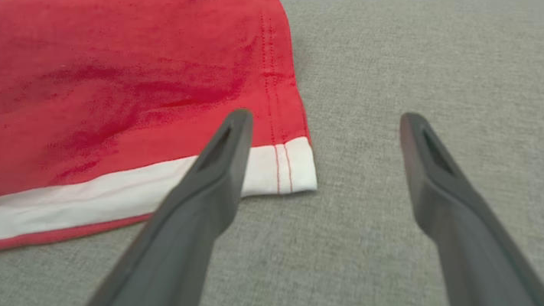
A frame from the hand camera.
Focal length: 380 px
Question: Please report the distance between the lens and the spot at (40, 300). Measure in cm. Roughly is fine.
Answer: I'd say 17 cm.

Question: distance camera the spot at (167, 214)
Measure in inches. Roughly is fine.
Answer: I'd say 3 in.

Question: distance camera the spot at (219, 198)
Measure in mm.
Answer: Depth: 86 mm.

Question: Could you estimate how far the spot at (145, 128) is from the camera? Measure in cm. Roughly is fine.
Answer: Approximately 21 cm.

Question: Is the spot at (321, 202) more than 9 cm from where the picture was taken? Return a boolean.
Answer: true

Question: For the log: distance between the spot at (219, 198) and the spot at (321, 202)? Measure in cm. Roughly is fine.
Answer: approx 9 cm

